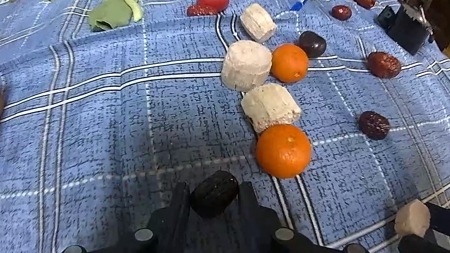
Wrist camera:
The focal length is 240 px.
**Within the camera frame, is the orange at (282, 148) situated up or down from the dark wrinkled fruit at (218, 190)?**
up

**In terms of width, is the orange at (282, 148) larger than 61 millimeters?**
no

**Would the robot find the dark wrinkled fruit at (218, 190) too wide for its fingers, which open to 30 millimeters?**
no

